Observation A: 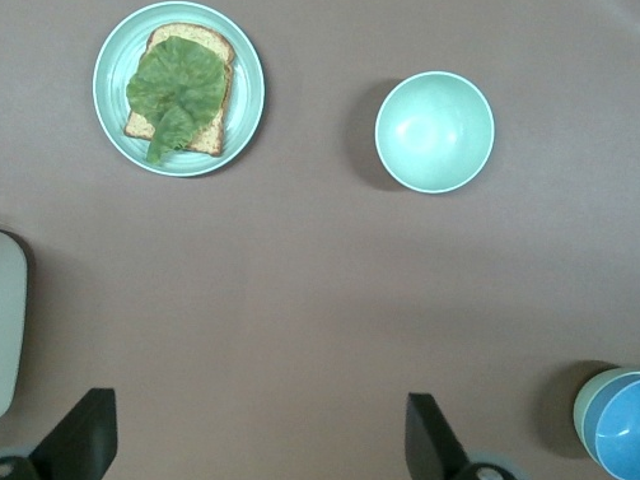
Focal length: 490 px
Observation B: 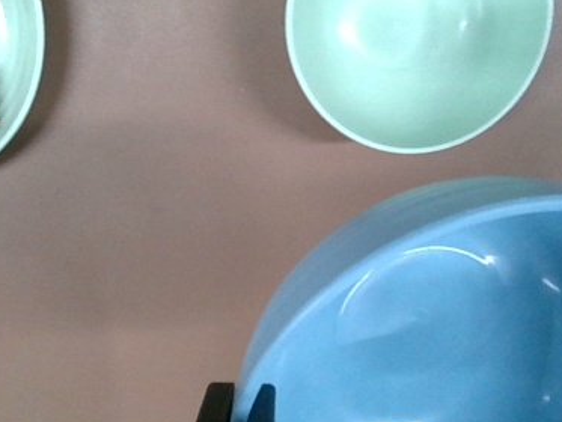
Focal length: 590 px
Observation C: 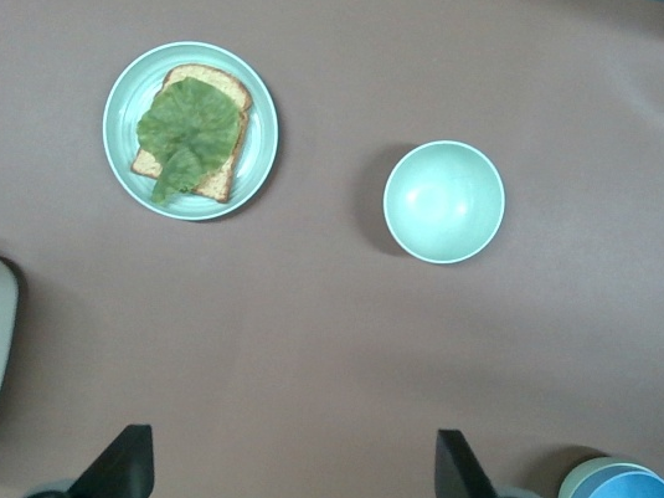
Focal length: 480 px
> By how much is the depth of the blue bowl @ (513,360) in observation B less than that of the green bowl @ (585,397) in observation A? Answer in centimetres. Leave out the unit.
44.3
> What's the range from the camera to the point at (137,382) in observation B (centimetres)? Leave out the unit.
41.6
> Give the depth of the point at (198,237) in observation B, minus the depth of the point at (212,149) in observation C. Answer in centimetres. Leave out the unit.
-16.4
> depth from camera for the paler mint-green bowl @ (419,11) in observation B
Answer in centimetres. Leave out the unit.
33.6
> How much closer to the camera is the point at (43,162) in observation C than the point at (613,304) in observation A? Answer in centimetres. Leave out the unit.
8.8
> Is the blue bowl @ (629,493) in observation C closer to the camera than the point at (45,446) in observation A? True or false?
False
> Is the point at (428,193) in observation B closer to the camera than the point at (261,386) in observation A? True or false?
True
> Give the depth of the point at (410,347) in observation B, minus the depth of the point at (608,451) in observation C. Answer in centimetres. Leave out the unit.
-42.8
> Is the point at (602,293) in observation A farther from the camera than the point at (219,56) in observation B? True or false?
True
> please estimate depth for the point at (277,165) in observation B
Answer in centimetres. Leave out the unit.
37.3
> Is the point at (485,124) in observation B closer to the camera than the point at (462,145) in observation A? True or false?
True
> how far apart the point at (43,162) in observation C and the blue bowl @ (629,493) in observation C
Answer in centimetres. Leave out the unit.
82.8
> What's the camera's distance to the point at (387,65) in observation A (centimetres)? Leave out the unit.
60.1
